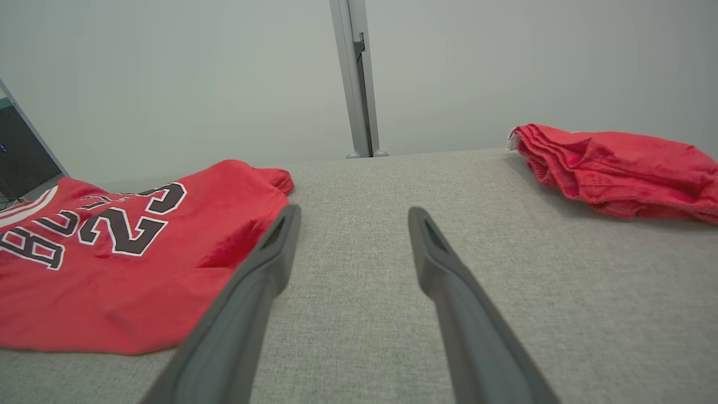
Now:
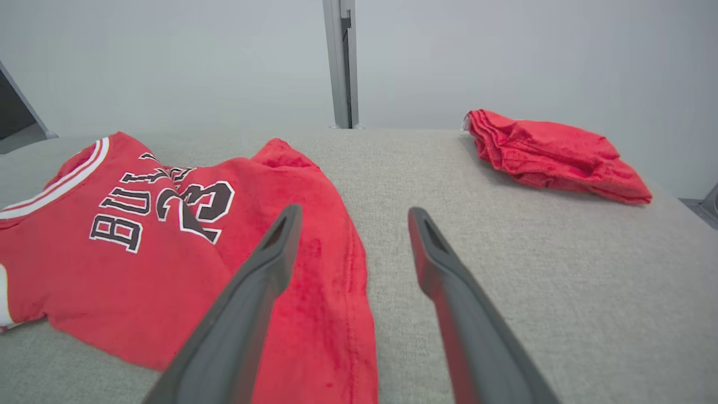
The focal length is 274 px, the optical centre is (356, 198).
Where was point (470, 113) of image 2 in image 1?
[517, 129]
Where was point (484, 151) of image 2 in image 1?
[547, 175]
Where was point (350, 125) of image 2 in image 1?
[370, 154]
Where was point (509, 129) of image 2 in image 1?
[581, 146]
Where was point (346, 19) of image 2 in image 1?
[360, 43]
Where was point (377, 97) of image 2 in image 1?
[398, 120]
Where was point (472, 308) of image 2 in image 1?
on the gripper
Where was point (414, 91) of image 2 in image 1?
[438, 110]
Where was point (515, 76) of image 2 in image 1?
[550, 84]
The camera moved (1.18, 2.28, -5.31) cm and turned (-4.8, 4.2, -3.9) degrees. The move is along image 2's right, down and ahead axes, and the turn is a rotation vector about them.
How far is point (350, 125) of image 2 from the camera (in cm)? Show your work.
Same point in image 1: (370, 154)
Lens distortion: small
With the camera's turn undone = (370, 154) rotated by (4.8, -4.2, 3.9) degrees = (354, 131)
Parallax in y = 131 − 125 = 6 px, too small to triangulate
Depth by eye ≈ 73.5 cm
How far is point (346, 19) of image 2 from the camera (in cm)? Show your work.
Same point in image 1: (360, 43)
Lens distortion: small
With the camera's turn undone = (360, 43) rotated by (4.8, -4.2, 3.9) degrees = (351, 11)
Parallax in y = 11 − 19 = -8 px, too small to triangulate
Depth by eye ≈ 57.7 cm
